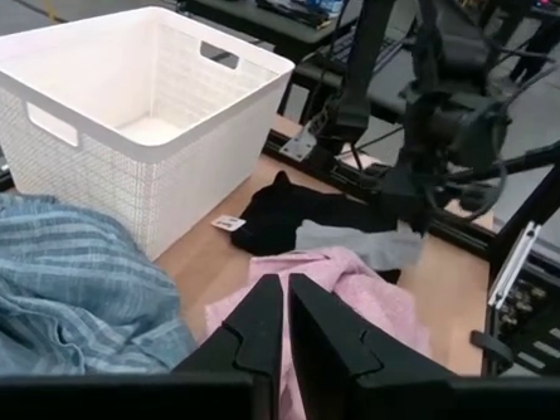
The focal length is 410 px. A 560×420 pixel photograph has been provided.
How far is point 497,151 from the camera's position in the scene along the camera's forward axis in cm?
46.7

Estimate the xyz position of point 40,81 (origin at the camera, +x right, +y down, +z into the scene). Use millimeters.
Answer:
(-343, -186, 556)

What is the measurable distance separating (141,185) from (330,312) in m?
0.393

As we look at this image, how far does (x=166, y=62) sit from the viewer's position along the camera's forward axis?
75.9 cm

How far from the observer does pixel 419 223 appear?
23.83 inches

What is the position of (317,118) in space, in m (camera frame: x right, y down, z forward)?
(0.072, -0.179, 0.815)

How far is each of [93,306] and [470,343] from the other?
52.0 cm

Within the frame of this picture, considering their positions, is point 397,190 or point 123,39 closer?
point 397,190

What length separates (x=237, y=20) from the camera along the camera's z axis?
1.126 m

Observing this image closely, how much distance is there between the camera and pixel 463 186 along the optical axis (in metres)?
0.535

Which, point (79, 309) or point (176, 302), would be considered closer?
point (79, 309)

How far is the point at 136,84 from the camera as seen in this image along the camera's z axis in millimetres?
743

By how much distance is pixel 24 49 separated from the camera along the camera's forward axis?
0.516m

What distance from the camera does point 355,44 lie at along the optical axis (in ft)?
2.339

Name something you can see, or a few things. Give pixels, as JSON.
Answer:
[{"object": "pink cloth", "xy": [374, 296]}]

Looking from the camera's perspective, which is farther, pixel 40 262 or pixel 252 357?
pixel 40 262

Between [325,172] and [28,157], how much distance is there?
52.2 cm

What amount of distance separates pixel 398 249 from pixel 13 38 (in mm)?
633
